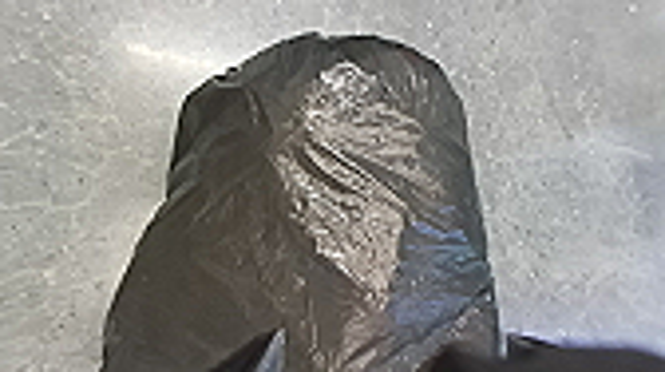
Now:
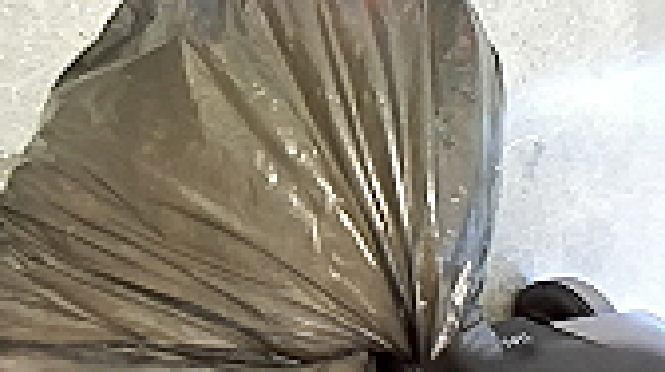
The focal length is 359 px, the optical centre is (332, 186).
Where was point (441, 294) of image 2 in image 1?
out of view
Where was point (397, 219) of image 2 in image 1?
out of view
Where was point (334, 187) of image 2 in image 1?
out of view
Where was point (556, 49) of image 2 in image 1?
[563, 230]
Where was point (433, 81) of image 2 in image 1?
out of view
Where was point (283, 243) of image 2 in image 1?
out of view
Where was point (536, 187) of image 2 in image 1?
out of view
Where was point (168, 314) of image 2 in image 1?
out of view
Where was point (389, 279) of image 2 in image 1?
out of view
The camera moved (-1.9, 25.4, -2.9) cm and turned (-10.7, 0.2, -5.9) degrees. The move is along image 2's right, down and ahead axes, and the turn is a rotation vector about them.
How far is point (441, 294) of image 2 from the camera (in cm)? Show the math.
Match in image 1: out of view, so can't triangulate
Estimated depth ≈ 12.4 cm
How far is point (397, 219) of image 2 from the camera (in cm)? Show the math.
Match in image 1: out of view, so can't triangulate
Estimated depth ≈ 12.4 cm
